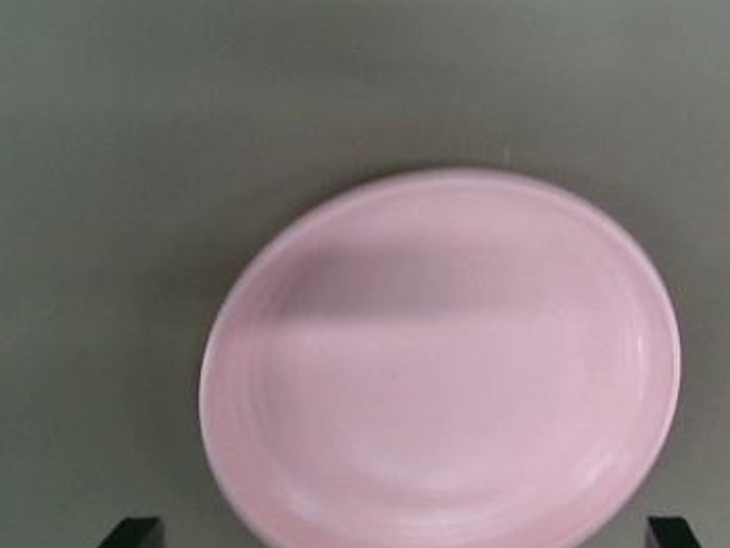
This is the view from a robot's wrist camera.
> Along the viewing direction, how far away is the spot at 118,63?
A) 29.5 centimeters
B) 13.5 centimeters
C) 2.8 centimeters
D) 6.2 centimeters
A
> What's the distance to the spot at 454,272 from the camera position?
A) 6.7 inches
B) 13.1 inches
B
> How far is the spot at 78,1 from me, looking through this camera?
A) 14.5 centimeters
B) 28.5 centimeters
B
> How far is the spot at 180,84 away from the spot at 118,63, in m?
0.022 meters
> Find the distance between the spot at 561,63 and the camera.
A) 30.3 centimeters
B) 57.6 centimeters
A
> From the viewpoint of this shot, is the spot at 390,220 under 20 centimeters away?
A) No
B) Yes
A
